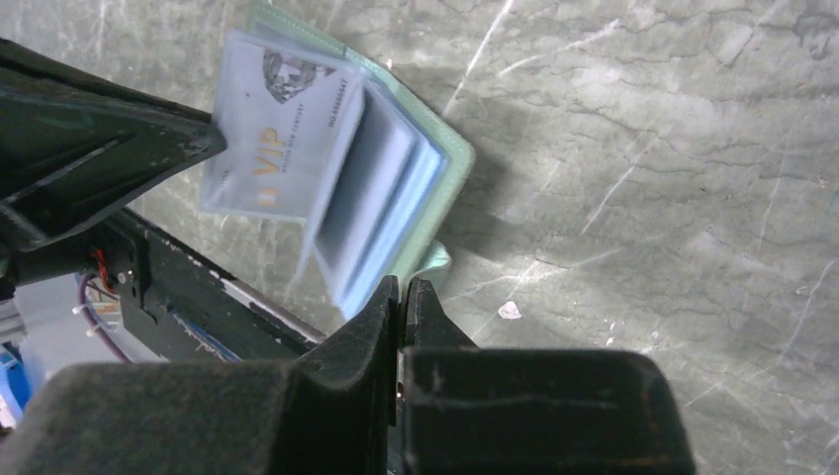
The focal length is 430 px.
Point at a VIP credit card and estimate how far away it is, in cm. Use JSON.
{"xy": [287, 113], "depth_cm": 19.4}
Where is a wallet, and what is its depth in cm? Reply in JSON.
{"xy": [344, 162], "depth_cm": 21.1}
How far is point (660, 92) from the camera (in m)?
0.145
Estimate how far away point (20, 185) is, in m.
0.161
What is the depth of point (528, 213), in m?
0.179
